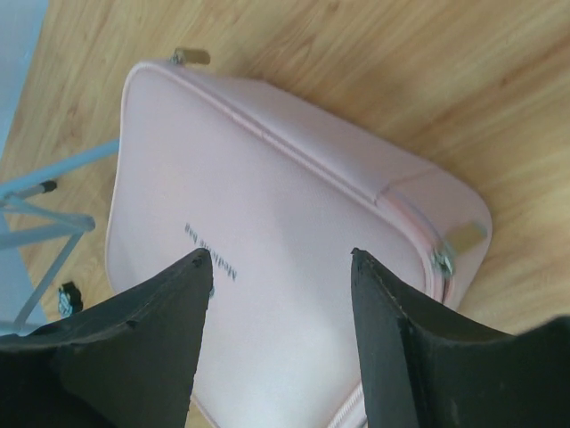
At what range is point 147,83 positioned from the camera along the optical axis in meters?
0.26

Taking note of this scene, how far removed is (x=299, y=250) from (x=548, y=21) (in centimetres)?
17.7

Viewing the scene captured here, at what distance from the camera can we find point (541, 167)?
0.688 feet

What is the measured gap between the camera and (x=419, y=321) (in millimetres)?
77

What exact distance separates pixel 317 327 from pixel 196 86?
0.16 metres

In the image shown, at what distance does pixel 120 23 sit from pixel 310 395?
43.4 centimetres

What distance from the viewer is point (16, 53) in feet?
1.92

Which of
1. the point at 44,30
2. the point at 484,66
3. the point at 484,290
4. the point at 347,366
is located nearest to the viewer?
the point at 347,366

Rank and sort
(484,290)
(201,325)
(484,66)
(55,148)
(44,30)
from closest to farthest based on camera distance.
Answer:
1. (201,325)
2. (484,66)
3. (484,290)
4. (44,30)
5. (55,148)

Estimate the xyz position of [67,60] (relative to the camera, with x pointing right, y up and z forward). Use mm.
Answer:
(-301, 213, 529)

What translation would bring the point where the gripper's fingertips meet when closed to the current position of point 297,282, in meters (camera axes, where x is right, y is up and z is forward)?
(0.010, -0.020, 0.058)

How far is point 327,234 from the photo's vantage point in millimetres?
193

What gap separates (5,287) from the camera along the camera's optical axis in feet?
2.77

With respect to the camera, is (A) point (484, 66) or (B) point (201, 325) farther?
(A) point (484, 66)

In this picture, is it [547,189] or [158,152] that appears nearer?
[547,189]

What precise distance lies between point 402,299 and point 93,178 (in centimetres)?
55.2

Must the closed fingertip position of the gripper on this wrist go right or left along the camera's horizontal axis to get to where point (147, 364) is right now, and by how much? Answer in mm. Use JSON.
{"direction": "left", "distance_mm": 28}

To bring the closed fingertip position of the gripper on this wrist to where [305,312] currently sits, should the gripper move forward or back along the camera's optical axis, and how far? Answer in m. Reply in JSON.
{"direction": "forward", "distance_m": 0.058}

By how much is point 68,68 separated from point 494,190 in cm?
55.7

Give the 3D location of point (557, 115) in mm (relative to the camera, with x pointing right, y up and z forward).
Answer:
(146, 53, 200)

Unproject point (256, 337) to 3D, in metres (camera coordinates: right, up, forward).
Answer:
(-0.018, -0.075, 0.233)

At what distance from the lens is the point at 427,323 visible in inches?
2.96

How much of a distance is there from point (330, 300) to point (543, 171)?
0.457 feet

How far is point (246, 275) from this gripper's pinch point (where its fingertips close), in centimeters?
8.5

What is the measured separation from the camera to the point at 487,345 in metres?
0.04

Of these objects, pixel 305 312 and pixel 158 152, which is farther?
pixel 158 152

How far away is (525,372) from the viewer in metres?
0.04
